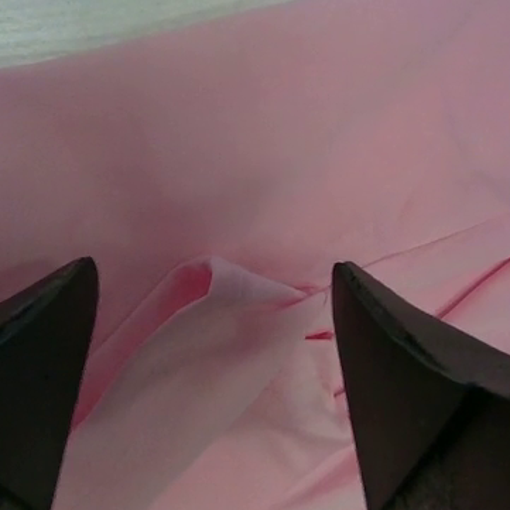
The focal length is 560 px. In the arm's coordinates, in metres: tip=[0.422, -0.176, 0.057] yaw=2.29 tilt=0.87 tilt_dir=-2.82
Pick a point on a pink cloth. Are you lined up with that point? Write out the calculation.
Pink cloth: at (461, 126)
Where the gripper would land if lowered vertically: (171, 246)
Error right in the picture ≈ 0.127 m
Error up in the picture ≈ 0.043 m
Picture right, in the arm's axes = (cos(yaw), sin(yaw)) = (cos(2.29), sin(2.29)) = (-0.659, 0.752)
Picture up, in the arm's axes = (-sin(yaw), cos(yaw)) = (-0.752, -0.659)
Move = error right · picture right + error up · picture up = 0.127 · (-0.659, 0.752) + 0.043 · (-0.752, -0.659) = (-0.116, 0.067) m
New position = tip + move = (0.422, -0.176) + (-0.116, 0.067) = (0.306, -0.109) m
Length of the move = √((-0.116)² + 0.067²) = 0.134 m
Lined up (within 0.02 m)? 0.134 ≥ 0.02, so no
